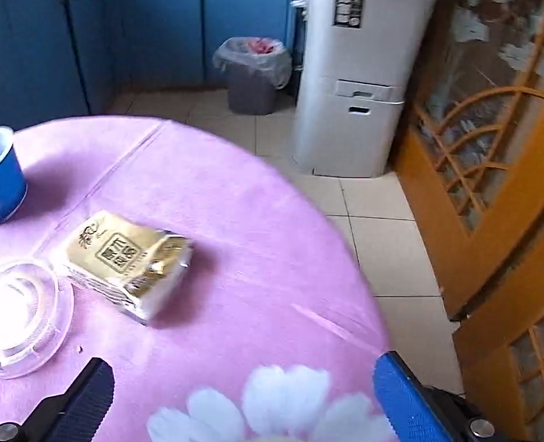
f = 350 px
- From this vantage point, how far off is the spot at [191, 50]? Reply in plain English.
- The spot at [191, 50] sits 1433 mm from the camera.
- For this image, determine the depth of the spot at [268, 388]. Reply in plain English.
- The scene depth at the spot at [268, 388] is 159 mm.
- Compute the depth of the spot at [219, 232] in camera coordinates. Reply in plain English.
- The estimated depth of the spot at [219, 232] from the camera is 226 mm.
